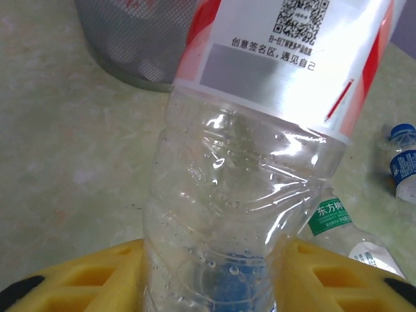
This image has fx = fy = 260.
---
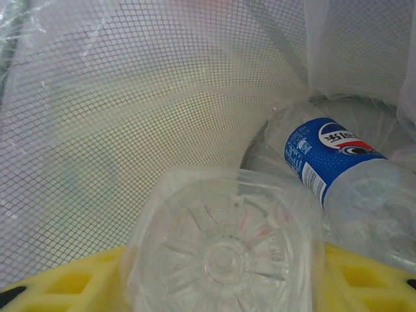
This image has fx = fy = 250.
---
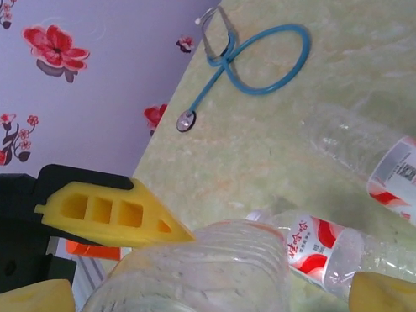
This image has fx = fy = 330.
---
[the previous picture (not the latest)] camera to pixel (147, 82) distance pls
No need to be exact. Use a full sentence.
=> From where the picture was taken, pixel (147, 82) is about 0.17 m away.
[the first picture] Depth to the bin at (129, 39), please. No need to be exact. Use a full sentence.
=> Seen from the camera, the bin at (129, 39) lies at a depth of 0.26 m.
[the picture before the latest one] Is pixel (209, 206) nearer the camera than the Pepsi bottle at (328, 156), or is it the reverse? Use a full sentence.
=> Checking pixel (209, 206) against the Pepsi bottle at (328, 156), the one with less depth is pixel (209, 206).
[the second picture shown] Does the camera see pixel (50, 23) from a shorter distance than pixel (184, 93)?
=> Yes
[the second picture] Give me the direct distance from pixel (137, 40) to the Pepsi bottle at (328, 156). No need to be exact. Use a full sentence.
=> The segment joining pixel (137, 40) and the Pepsi bottle at (328, 156) has a length of 0.16 m.
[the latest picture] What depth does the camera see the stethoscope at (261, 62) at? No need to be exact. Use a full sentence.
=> Along the camera's viewing axis, the stethoscope at (261, 62) is 0.53 m out.
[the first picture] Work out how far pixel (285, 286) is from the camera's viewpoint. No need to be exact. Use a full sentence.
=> The distance between the lens and pixel (285, 286) is 0.08 m.
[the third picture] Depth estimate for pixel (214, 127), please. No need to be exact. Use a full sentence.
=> Relative to the camera, pixel (214, 127) sits at a depth of 0.56 m.
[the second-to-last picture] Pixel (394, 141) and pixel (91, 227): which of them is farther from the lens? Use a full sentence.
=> Comparing how far pixel (394, 141) and pixel (91, 227) are from the camera, the farther is pixel (394, 141).
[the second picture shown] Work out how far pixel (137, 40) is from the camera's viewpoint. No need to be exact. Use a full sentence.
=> Measured from the camera, pixel (137, 40) is 0.15 m away.
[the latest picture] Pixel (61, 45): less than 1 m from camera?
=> Yes
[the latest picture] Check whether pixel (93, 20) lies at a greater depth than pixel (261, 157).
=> Yes
